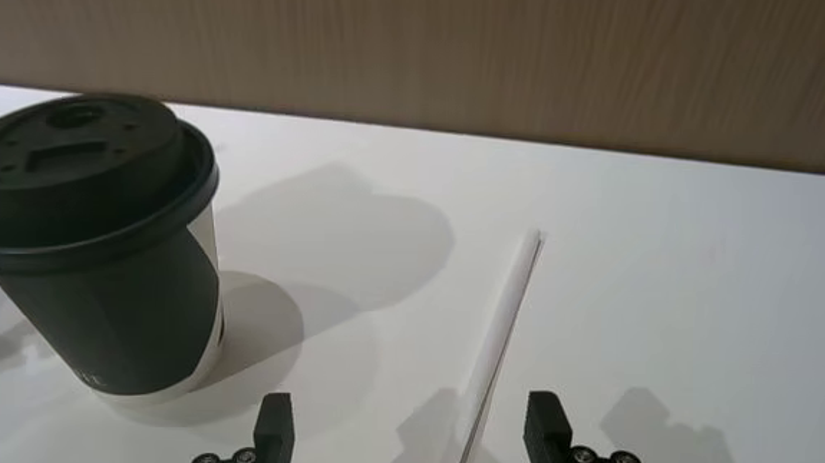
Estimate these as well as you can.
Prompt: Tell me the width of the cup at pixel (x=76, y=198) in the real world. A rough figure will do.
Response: 12 centimeters wide.

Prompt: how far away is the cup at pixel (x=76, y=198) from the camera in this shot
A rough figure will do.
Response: It's roughly 16 centimeters from the lens.

